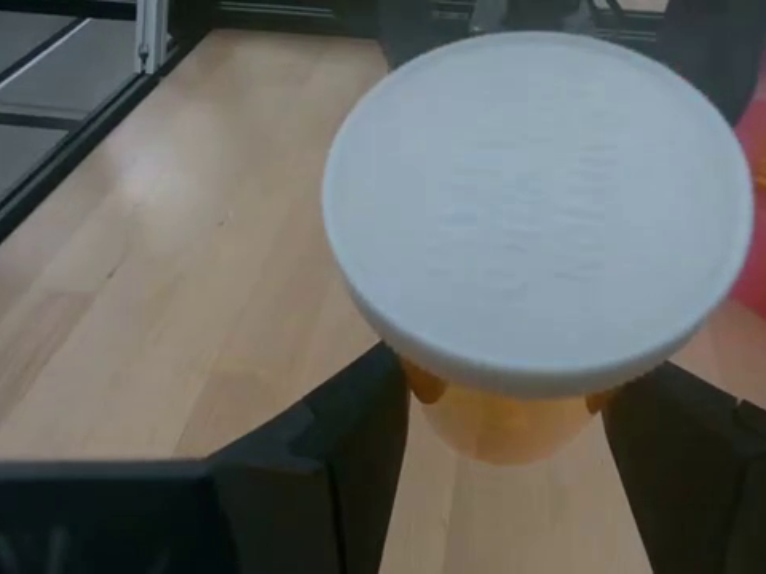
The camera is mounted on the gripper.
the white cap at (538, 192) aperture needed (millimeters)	44
